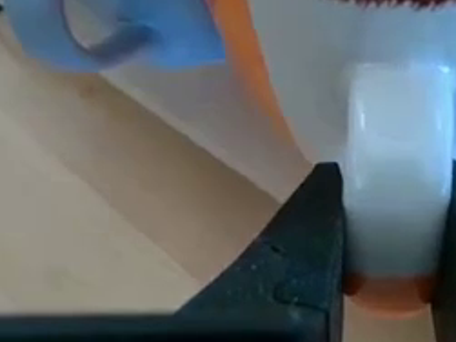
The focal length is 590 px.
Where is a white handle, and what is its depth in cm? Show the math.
Position in the image: (398, 151)
Edge pixels: (394, 280), (400, 65)
Apparent size = sqrt((400 - 394)^2 + (280 - 65)^2) = 215 px
Actual size ≈ 3.2 cm
Distance from the camera = focal length * actual size / apparent size = 590 * 3.2 / 215 = 8.8 cm
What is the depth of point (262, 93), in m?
0.117
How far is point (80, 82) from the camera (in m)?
0.261
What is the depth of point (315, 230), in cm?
7.7
